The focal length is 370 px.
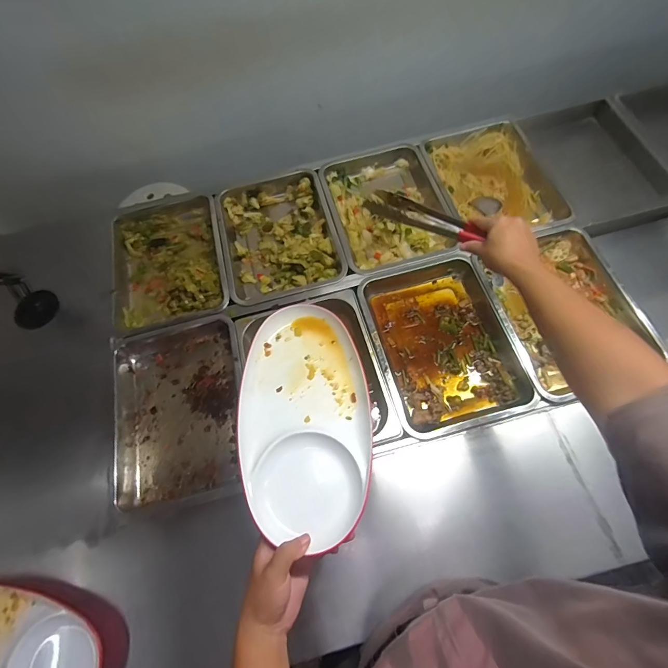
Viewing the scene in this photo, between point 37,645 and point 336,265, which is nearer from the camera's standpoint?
point 37,645

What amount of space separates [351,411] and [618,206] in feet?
3.146

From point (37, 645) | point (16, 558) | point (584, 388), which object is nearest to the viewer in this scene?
point (584, 388)

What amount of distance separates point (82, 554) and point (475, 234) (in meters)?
0.839

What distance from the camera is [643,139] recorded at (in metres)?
0.925

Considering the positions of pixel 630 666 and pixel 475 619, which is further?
pixel 475 619

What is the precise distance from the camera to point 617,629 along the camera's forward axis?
0.791ft

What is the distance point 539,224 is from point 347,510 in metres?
0.777

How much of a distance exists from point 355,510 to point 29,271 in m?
0.932

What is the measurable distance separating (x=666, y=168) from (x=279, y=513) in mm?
1144

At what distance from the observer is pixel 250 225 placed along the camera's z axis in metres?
0.923

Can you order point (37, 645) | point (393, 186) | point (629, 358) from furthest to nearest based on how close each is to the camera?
point (393, 186) → point (37, 645) → point (629, 358)

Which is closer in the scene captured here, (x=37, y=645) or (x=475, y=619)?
(x=475, y=619)

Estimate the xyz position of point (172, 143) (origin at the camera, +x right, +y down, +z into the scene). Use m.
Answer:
(-0.697, -0.820, 1.595)

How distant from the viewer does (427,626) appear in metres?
0.351

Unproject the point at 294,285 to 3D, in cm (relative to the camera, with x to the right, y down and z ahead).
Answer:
(-8.8, -10.8, 82.9)

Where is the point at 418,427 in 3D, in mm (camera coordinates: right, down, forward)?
(156, 172, 683)

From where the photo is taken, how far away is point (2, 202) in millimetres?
1256

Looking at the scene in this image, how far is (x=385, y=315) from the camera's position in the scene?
802mm

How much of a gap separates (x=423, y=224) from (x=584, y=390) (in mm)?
366

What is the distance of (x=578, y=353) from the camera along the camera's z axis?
0.429 meters

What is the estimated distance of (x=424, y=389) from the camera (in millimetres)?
726

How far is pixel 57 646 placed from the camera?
0.550m
